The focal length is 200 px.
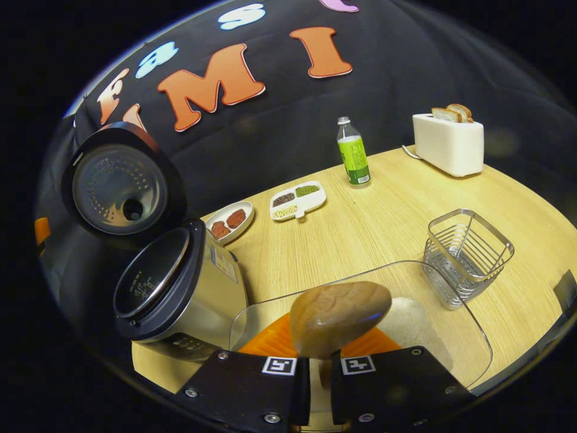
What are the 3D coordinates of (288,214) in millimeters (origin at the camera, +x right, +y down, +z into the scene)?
(1, -4, 479)

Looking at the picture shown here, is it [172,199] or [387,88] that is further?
[387,88]

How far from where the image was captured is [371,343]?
73mm

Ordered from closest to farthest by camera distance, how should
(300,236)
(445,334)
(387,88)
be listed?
(445,334) < (300,236) < (387,88)

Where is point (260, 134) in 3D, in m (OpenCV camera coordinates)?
(-0.106, -0.324, 0.612)

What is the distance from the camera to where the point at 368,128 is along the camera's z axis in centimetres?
59.3

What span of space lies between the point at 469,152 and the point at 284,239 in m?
0.506

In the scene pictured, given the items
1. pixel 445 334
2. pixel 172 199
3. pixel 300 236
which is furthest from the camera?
pixel 300 236

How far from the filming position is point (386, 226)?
1.072 feet

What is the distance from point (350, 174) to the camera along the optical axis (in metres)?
0.462

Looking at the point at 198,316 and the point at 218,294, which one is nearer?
the point at 198,316

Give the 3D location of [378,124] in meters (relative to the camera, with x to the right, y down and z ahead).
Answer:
(0.319, -0.393, 0.580)

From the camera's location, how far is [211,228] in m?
0.592

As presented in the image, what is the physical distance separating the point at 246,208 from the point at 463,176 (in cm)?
65.1

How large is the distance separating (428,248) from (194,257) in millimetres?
287

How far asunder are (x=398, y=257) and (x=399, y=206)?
151 mm

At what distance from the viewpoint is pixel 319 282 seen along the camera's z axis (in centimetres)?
28.7

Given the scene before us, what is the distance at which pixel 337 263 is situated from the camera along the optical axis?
12.03 inches

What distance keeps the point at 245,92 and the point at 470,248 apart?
0.756m

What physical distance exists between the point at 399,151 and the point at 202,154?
727 mm

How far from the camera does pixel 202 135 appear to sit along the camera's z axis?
0.590 m

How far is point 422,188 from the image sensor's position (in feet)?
1.208
